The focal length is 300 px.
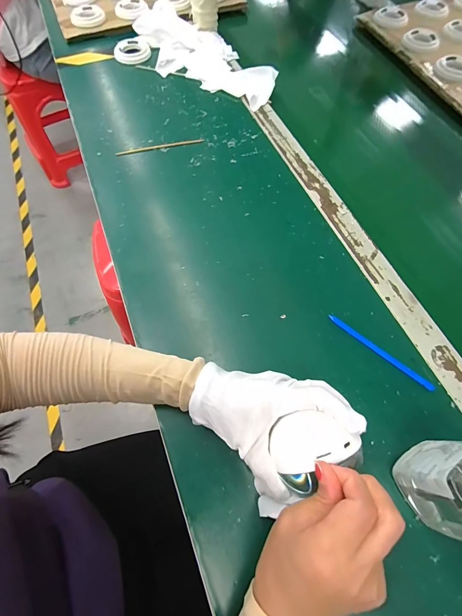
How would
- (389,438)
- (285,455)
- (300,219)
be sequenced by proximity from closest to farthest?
1. (285,455)
2. (389,438)
3. (300,219)

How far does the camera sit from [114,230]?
42.4 centimetres

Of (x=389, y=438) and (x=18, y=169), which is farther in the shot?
(x=18, y=169)

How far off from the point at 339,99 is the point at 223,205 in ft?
2.938

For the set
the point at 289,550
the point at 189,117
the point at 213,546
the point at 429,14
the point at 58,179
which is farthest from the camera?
the point at 58,179

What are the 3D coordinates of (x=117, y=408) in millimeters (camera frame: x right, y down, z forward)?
(-409, 360, 1080)

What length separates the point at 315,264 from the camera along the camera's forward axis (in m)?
0.401

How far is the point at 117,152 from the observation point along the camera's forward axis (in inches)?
19.71

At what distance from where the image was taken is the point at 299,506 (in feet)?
0.701

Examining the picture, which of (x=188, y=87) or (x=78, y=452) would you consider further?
(x=188, y=87)

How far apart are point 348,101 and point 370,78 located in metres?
0.104

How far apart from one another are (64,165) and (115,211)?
4.380 ft

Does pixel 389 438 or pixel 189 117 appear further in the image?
pixel 189 117

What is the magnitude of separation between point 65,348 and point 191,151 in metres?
0.381

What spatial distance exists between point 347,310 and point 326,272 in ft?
0.192

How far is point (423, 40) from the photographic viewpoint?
0.650 m

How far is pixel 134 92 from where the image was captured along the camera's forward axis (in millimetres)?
580

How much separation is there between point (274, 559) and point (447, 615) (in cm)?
18.0

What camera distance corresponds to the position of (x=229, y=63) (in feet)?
2.076

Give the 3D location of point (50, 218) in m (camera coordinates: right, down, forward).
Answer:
(-0.891, -0.442, 1.484)

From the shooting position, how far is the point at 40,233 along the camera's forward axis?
1.432 metres

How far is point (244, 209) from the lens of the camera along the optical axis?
17.55 inches

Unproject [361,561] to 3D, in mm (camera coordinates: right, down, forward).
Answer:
(76, 149, 176)
